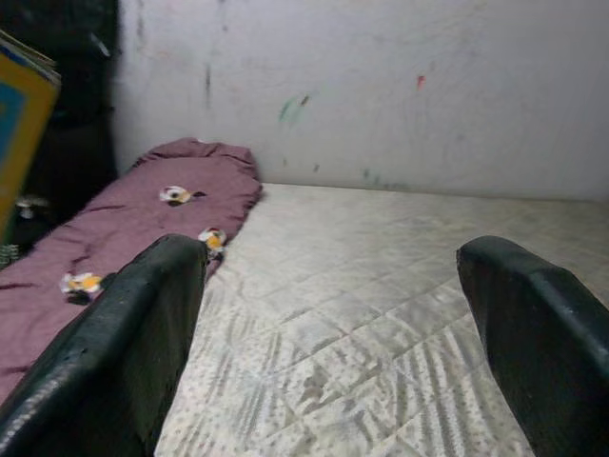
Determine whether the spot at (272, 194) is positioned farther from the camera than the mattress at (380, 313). yes
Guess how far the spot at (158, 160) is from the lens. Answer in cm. Looks like 134.1 centimetres.
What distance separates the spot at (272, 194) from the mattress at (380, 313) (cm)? Somewhere around 67.0 centimetres.
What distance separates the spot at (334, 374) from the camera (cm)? Roughly 63.9 centimetres from the viewpoint.
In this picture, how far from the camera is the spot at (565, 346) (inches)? Somewhere near 2.5 inches.
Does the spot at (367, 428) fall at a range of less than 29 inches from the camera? yes
